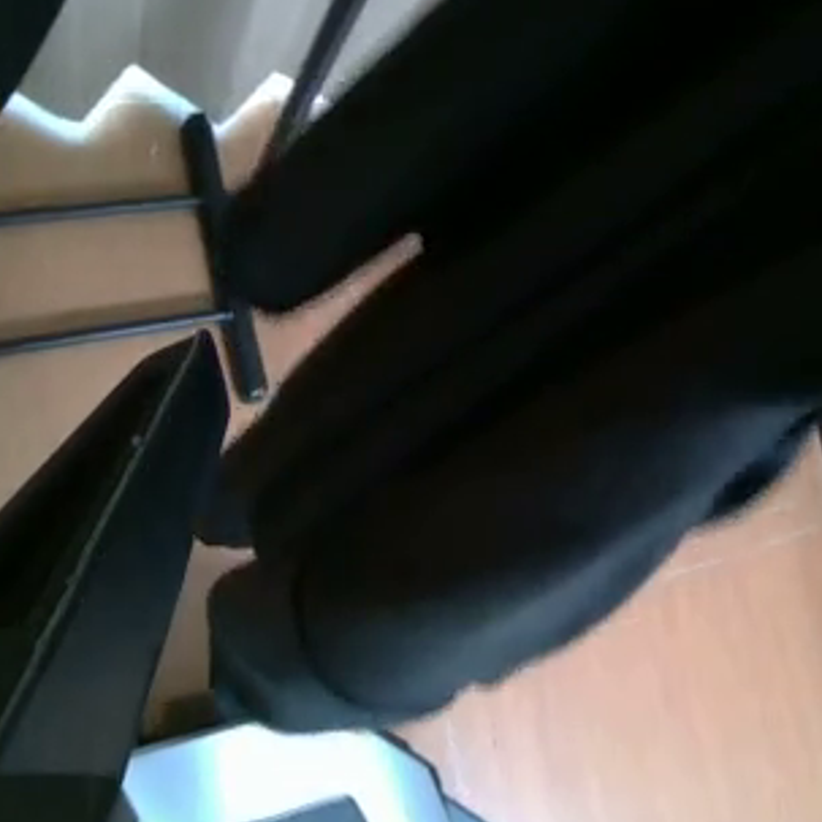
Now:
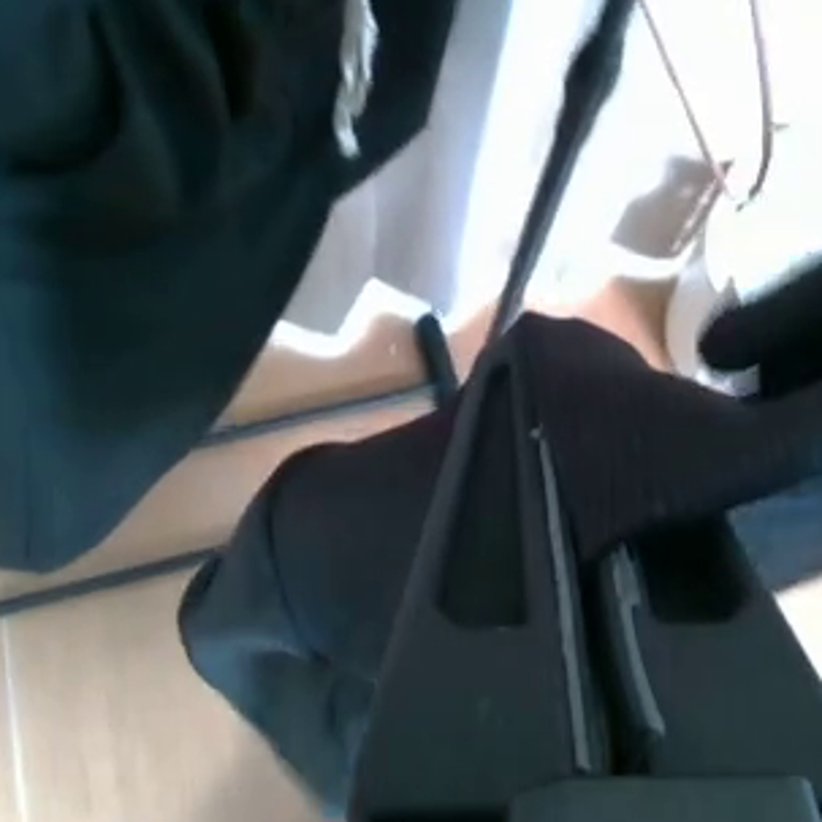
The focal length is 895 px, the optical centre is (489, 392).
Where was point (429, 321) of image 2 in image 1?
[199, 124]
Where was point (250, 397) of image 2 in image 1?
out of view
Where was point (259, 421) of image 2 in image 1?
out of view
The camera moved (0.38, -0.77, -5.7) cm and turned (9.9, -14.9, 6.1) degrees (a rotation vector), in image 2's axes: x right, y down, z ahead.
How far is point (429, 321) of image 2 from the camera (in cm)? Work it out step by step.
In image 1: (199, 124)
Lens distortion: small
Without the rotation = (199, 124) rotated by (-9.9, 14.9, -6.1) degrees = (430, 313)
Disparity in y = 313 - 321 = -8 px, too small to triangulate
Estimated depth: about 140.3 cm
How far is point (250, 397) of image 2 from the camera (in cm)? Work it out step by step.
In image 1: out of view, so can't triangulate
Estimated depth: about 133.3 cm
